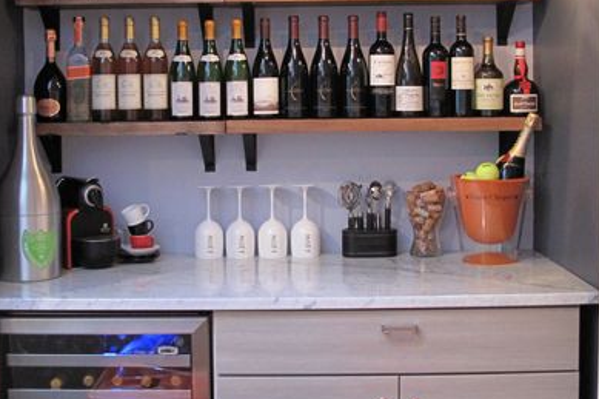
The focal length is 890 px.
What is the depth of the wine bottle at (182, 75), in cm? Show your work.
Edge pixels: (183, 19), (182, 120)
Real size ≈ 29.8 cm
Size in pixels = √((183 − 182)² + (120 − 19)²) = 101 px
Distance = focal length × real size / size in pixels = 890 × 29.8 / 101 = 262.6 cm
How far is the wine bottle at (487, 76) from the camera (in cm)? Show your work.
Edge pixels: (490, 36), (487, 116)
Real size ≈ 23.7 cm
Size in pixels = √((490 − 487)² + (116 − 36)²) = 80 px
Distance = focal length × real size / size in pixels = 890 × 23.7 / 80 = 263.7 cm
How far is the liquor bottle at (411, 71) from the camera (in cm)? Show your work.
Edge pixels: (410, 12), (409, 117)
Real size ≈ 31.8 cm
Size in pixels = √((410 − 409)² + (117 − 12)²) = 105 px
Distance = focal length × real size / size in pixels = 890 × 31.8 / 105 = 269.5 cm
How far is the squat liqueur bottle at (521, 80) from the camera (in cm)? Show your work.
Edge pixels: (524, 41), (520, 116)
Real size ≈ 22.1 cm
Size in pixels = √((524 − 520)² + (116 − 41)²) = 75 px
Distance = focal length × real size / size in pixels = 890 × 22.1 / 75 = 262.3 cm
